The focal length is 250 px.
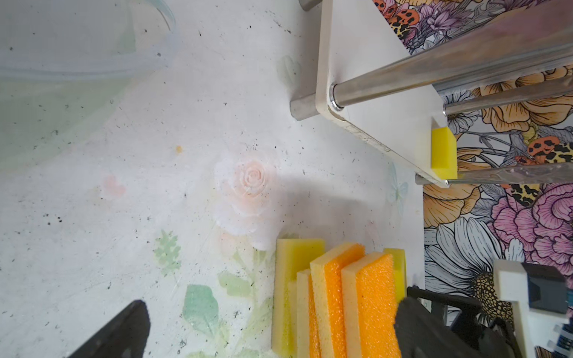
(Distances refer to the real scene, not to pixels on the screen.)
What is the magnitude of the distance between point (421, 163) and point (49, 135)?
52.6 centimetres

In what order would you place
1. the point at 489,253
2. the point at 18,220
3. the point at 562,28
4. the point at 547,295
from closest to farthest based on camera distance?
the point at 18,220
the point at 562,28
the point at 547,295
the point at 489,253

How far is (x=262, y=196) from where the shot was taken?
0.288 metres

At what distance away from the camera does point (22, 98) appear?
0.150m

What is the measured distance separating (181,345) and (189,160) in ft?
0.486

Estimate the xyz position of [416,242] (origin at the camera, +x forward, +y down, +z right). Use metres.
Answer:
(0.629, 0.142, 0.310)

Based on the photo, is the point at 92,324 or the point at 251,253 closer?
the point at 92,324

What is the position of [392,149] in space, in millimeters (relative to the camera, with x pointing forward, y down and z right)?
(396, -44, 161)

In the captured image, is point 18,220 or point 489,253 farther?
point 489,253

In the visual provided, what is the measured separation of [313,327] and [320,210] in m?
0.155

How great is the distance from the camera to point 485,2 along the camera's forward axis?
497 millimetres

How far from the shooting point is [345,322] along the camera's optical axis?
0.230 m

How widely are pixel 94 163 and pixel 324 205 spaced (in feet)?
0.909

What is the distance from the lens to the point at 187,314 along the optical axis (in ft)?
0.720

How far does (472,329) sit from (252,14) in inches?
17.15

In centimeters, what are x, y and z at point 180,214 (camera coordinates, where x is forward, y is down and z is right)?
(22.0, 2.9, -9.4)

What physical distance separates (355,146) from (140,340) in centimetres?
41.3

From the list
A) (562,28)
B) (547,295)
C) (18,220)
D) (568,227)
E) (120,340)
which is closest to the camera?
(120,340)

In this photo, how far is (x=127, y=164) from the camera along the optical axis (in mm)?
191

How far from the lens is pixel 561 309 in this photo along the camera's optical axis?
23.0cm

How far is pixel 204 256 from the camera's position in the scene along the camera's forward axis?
234mm

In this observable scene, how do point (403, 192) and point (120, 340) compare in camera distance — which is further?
point (403, 192)

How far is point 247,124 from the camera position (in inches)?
11.00
